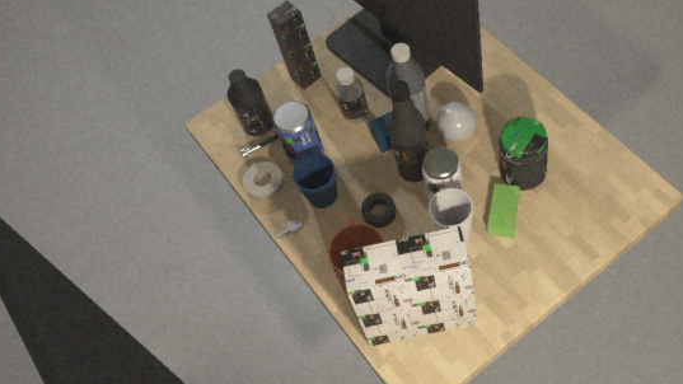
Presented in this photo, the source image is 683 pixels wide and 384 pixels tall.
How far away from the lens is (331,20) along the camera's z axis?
9.323 ft

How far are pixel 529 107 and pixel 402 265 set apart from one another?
1.616 feet

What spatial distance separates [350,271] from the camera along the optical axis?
43.82 inches

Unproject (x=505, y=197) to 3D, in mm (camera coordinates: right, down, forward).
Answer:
(270, 10, 1331)

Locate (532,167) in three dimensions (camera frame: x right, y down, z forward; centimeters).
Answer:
(30.6, -3.9, 129.3)

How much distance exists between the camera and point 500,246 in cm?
131.9

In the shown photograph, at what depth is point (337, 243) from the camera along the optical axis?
1.293m

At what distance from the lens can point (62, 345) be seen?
1284 millimetres

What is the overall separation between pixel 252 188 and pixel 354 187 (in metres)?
0.178

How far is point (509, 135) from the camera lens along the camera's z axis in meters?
1.283

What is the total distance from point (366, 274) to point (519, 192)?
37.8 centimetres

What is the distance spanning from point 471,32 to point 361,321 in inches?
18.70

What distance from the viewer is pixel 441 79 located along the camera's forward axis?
1.509 m

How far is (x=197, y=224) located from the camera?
251.7 cm

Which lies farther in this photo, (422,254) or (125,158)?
(125,158)
